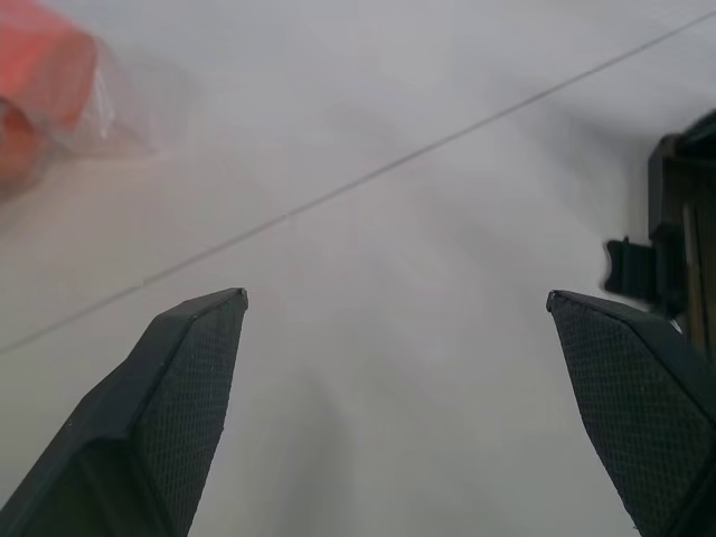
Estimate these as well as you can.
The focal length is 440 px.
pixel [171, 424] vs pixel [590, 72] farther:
pixel [590, 72]
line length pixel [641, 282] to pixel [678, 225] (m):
0.041
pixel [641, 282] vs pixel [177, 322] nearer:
pixel [177, 322]
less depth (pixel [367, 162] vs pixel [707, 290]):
pixel [707, 290]
